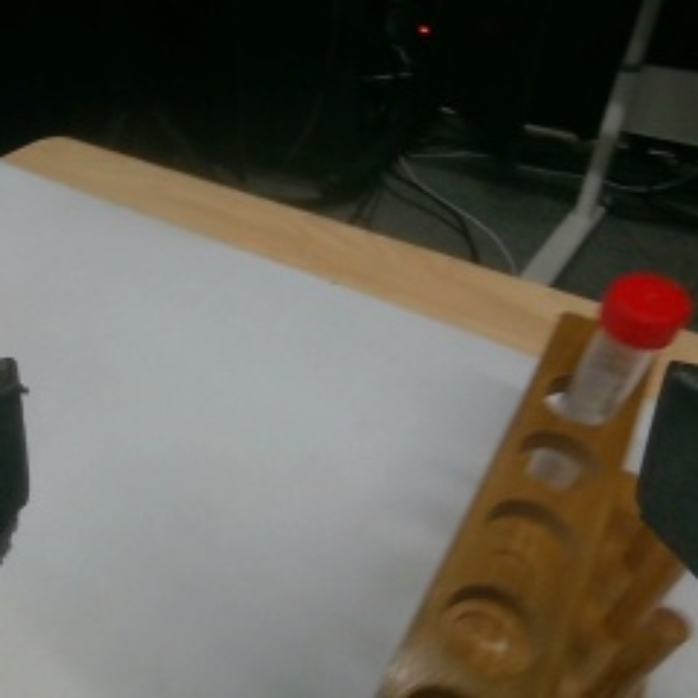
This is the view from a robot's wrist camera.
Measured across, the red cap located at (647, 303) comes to 2.2cm.
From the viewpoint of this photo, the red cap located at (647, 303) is 17.1cm away.
